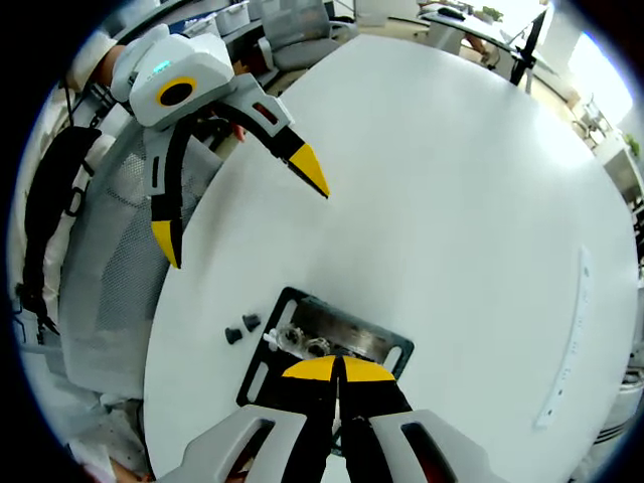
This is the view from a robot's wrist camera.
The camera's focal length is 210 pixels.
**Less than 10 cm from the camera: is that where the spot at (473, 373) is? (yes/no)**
no

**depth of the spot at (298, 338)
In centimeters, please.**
15.1 cm

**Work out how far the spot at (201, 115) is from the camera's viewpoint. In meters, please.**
0.128 m

